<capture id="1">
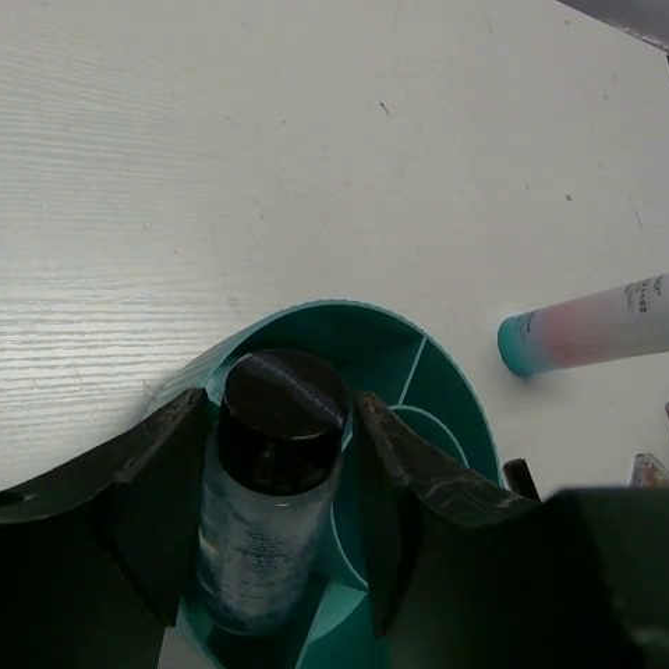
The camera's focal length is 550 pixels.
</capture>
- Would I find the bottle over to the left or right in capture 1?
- right
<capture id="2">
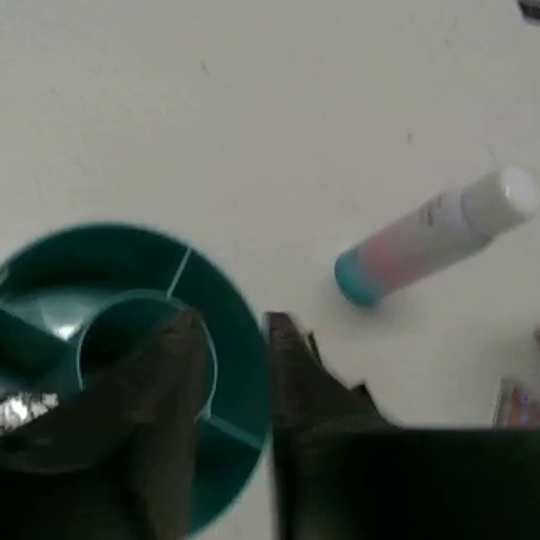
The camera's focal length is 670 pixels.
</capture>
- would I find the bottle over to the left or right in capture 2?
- right
